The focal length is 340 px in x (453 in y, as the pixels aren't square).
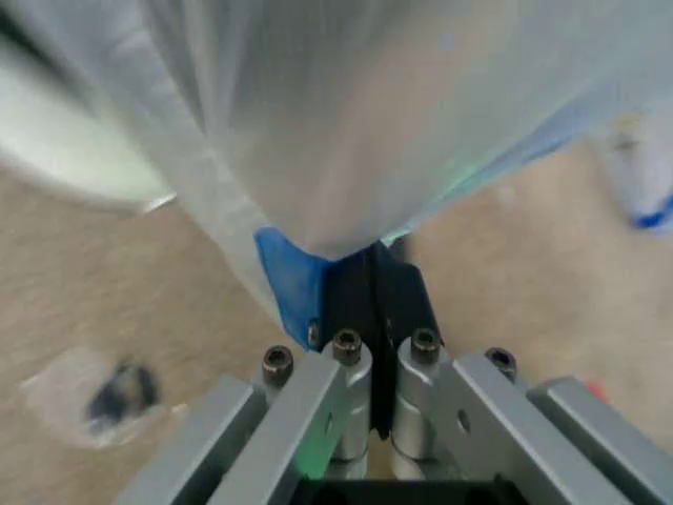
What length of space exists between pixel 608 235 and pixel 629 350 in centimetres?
15.5

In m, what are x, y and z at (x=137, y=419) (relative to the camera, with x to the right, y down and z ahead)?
(-0.210, 0.133, 0.360)

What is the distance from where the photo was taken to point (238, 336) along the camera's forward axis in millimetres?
410

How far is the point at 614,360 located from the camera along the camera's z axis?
0.54m

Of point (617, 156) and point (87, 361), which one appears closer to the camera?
point (87, 361)

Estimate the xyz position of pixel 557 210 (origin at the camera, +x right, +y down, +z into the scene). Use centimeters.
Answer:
(39.0, -5.4, 59.4)

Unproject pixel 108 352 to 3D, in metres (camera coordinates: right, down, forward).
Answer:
(-0.247, 0.082, 0.370)

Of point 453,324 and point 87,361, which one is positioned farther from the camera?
point 453,324

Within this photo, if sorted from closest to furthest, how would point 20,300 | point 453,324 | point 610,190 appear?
1. point 20,300
2. point 453,324
3. point 610,190

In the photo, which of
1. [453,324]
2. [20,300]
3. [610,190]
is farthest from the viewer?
[610,190]

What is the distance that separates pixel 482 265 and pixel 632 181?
0.36 metres

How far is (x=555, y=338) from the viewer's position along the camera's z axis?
52.1cm

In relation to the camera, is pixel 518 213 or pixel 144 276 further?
pixel 518 213

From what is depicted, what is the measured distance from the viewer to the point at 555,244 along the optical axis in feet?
1.88

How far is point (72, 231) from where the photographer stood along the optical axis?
39.4cm

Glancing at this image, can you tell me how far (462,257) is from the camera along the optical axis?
517 millimetres

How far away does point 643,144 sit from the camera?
62.1 cm

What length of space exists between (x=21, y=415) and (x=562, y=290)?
0.72 meters

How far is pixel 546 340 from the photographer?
51.5 cm

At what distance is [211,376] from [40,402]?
0.17m

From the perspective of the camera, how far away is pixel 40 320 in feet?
1.19

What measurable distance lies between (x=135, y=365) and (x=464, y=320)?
0.42 metres

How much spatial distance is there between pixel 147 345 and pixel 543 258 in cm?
58.4
